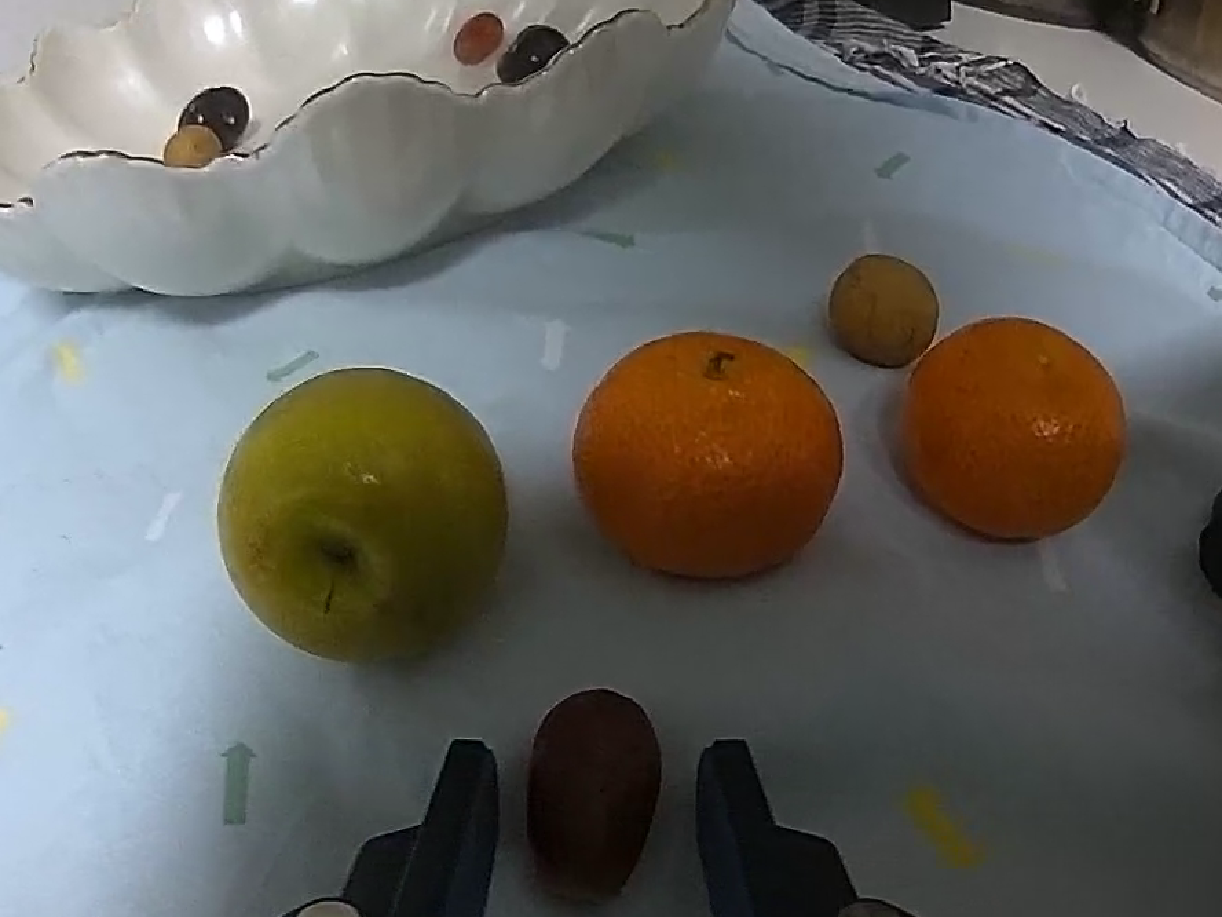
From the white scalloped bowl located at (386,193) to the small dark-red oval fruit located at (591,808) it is 5.4 in.
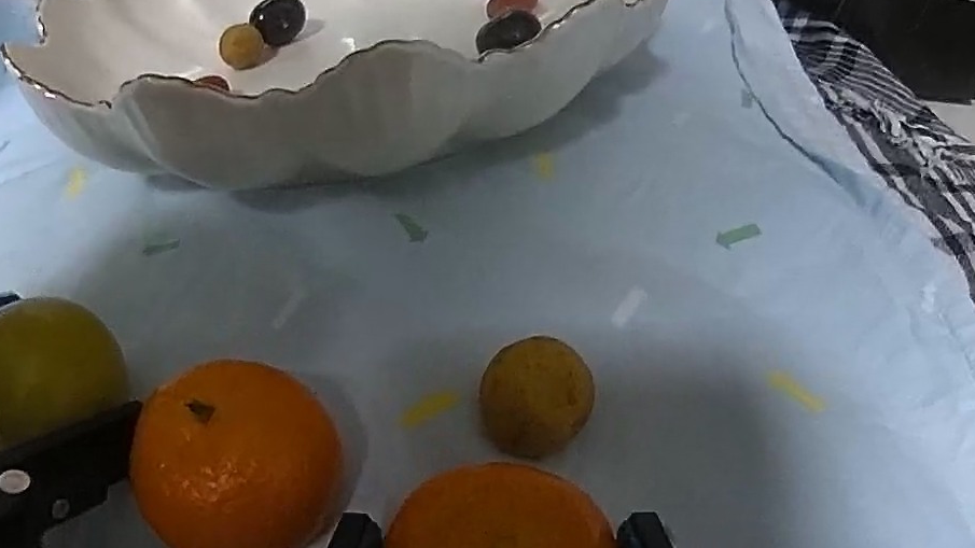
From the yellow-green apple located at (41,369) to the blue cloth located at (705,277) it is 6.8 in.
